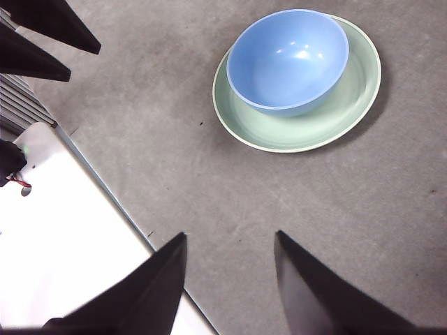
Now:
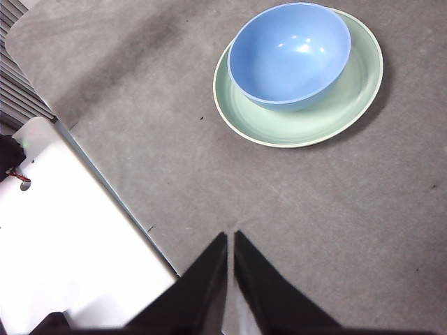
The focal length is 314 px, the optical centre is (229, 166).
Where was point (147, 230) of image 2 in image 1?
[147, 235]
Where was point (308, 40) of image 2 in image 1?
[306, 46]
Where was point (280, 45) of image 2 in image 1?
[279, 51]
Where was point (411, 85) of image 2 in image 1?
[409, 90]
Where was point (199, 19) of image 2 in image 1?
[198, 26]
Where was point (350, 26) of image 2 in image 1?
[348, 32]
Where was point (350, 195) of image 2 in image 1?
[350, 200]
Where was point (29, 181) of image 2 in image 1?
[30, 186]
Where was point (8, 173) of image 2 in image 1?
[8, 178]
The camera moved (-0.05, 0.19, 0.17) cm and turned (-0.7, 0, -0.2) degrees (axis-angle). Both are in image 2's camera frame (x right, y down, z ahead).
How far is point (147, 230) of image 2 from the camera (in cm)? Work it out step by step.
Same point in image 1: (147, 235)
Lens distortion: small
Corrected for the turn = (147, 235) rotated by (0.7, 0, 0.2) degrees = (147, 231)
Shift in y = 231 - 230 = 1 px, too small to triangulate
Depth by eye ≈ 38.3 cm
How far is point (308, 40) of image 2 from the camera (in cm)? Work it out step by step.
Same point in image 1: (306, 46)
Lens distortion: small
Corrected for the turn = (306, 46) rotated by (0.7, 0, 0.2) degrees = (307, 42)
Shift in y = 42 - 40 = 2 px, too small to triangulate
Depth by eye ≈ 39.1 cm
